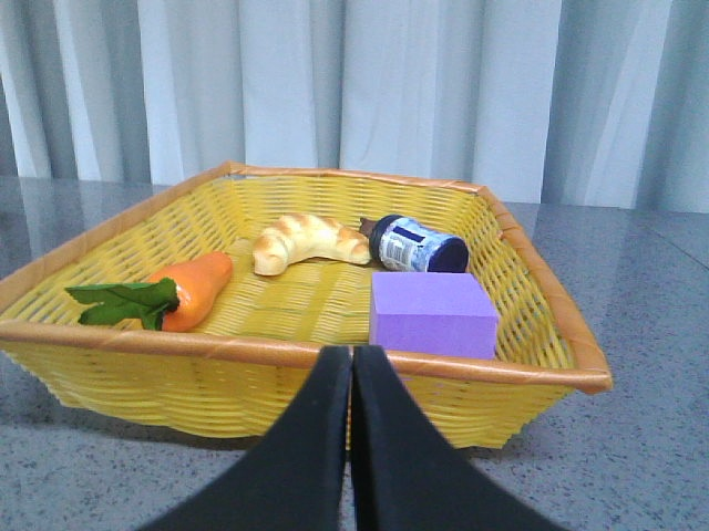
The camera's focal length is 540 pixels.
**which is deeper the spot at pixel [18, 85] or the spot at pixel [640, 298]**
spot at pixel [18, 85]

**which is deeper the spot at pixel [624, 414] or the spot at pixel [268, 458]**
spot at pixel [624, 414]

**which is deeper the spot at pixel [278, 228] or the spot at pixel [512, 167]**
spot at pixel [512, 167]

**Next, the distance between the spot at pixel [640, 298] and the spot at pixel [18, 85]. (Unit: centimetres) No need to be exact.**
80

**What's the z-distance of the spot at pixel [418, 257] from the camera (centimetres)? No need to be exact.**
44

**I need the actual distance from the spot at pixel [512, 167] to the spot at pixel [278, 228], not the on-screen one. (Unit: centimetres) No need to be exact.**
39

**Distance, the spot at pixel [268, 458] to the spot at pixel [624, 414] (centimetres)? No need to be exact.**
31

